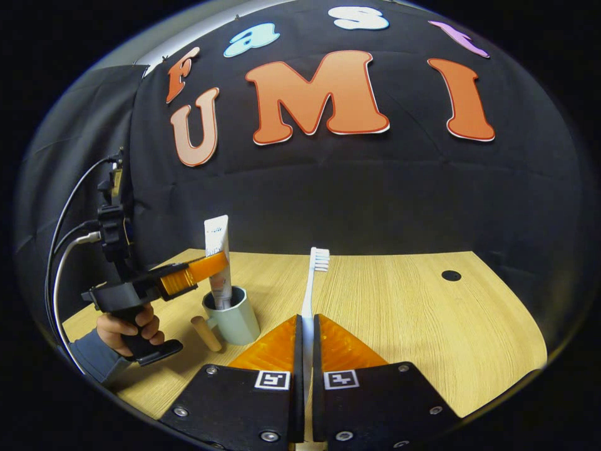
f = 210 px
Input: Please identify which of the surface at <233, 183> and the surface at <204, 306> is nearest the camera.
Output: the surface at <204, 306>
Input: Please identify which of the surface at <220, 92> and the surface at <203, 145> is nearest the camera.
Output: the surface at <220, 92>
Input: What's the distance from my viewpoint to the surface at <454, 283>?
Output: 34.1 cm
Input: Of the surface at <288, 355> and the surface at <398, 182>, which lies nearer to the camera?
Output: the surface at <288, 355>
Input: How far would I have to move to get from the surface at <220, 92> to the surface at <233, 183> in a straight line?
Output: 39.1 cm
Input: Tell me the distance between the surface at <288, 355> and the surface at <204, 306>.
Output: 20.8 cm
